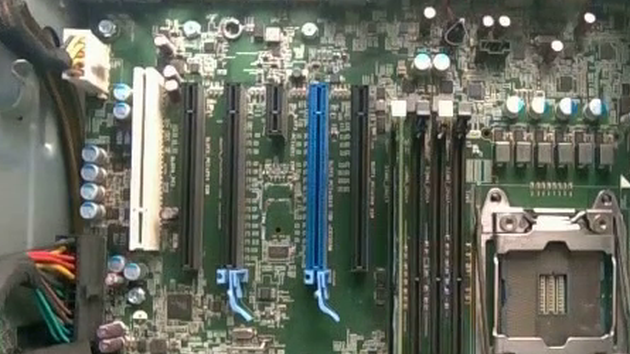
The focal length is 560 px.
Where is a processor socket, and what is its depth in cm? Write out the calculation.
Location: (557, 285)
Edge pixels: (477, 293), (622, 293)
Size in pixels = 622 - 477 = 145 px
Actual size ≈ 7.3 cm
Distance = focal length × actual size / size in pixels = 560 × 7.3 / 145 = 28.2 cm
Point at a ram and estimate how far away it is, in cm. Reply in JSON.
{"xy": [399, 254], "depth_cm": 27.2}
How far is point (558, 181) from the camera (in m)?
0.281
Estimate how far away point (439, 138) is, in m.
0.274
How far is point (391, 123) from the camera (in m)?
0.269
